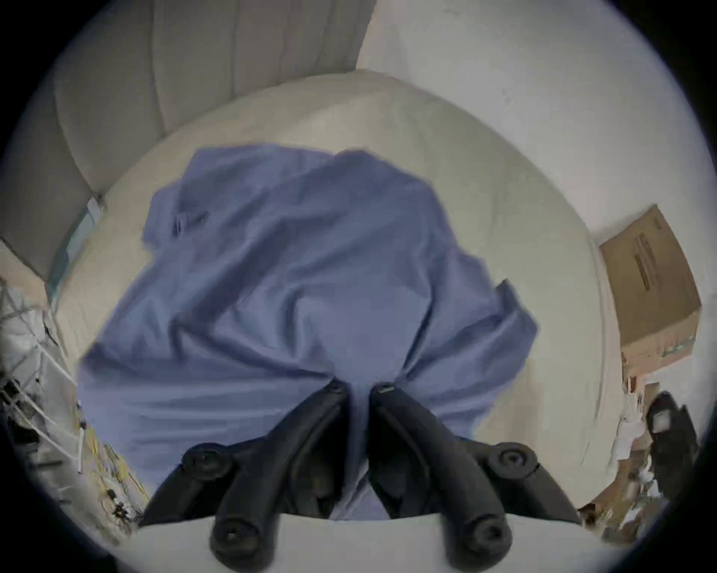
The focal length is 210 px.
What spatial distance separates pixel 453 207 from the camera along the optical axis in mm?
265

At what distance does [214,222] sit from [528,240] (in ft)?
1.581

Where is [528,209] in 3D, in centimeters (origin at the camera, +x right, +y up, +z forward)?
(40.2, 18.6, 37.8)

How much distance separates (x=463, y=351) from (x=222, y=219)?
0.784ft

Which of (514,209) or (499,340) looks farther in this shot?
(514,209)

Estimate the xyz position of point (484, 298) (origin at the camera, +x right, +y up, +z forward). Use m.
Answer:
(0.126, -0.011, 0.188)

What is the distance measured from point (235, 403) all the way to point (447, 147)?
52.0 cm

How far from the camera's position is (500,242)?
27.4 centimetres

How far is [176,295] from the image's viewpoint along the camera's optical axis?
12.9 cm

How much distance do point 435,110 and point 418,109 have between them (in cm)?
12.1

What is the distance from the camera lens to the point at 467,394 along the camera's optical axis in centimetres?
15.4

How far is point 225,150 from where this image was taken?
0.194 meters

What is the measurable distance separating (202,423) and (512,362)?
0.275 metres

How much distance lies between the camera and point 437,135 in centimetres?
37.0

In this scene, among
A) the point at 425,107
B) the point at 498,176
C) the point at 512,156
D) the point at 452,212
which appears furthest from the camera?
the point at 512,156

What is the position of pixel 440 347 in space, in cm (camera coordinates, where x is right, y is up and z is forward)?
(6.8, -5.0, 16.6)

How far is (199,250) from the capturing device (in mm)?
144

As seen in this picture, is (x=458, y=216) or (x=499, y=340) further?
(x=458, y=216)

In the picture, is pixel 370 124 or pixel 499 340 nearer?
pixel 499 340

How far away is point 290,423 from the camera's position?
0.063 metres

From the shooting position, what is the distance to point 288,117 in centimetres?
26.3

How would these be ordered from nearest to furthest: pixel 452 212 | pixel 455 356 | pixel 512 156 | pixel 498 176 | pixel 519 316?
pixel 455 356, pixel 519 316, pixel 452 212, pixel 498 176, pixel 512 156

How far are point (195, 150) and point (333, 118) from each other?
0.745ft
